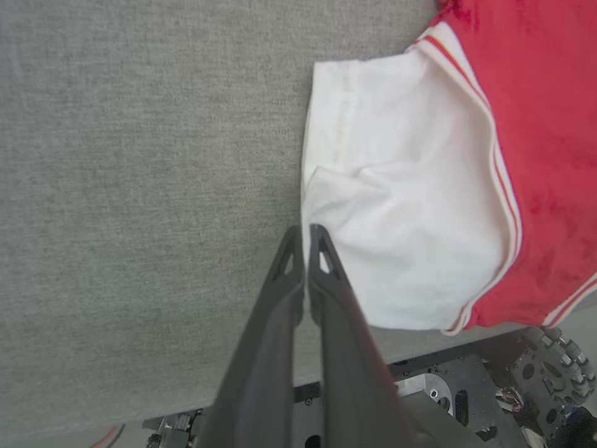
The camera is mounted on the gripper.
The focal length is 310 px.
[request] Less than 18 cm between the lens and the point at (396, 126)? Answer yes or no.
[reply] Yes.
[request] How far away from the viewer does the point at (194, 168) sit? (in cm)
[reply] Roughly 11.9 cm.
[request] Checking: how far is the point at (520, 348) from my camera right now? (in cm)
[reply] Roughly 44.0 cm.
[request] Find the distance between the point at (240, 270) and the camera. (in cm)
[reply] Roughly 13.3 cm.
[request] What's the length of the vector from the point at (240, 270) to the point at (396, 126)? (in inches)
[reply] Roughly 3.7 in.
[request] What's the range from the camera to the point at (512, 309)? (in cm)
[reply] Roughly 18.1 cm.
